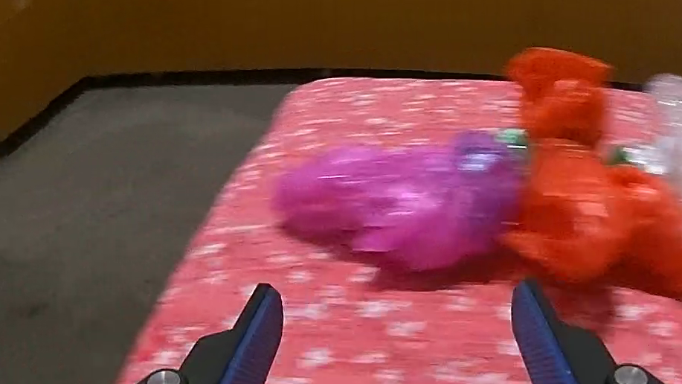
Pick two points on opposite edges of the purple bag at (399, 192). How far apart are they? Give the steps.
Actual span ≈ 6.3 cm
Endpoints: (394, 149), (408, 268)
Span in the image = √((408 - 394)² + (268 - 149)²) = 120 px
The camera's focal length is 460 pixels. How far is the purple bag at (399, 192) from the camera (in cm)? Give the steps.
Distance = focal length · actual span / span in the image = 460 · 6.3 / 120 = 24.1 cm
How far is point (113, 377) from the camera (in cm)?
68.3
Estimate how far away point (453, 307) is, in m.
0.221
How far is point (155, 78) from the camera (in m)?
1.765
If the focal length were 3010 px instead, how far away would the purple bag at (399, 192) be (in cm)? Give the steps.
Distance = focal length · actual span / span in the image = 3010 · 6.3 / 120 = 158.0 cm
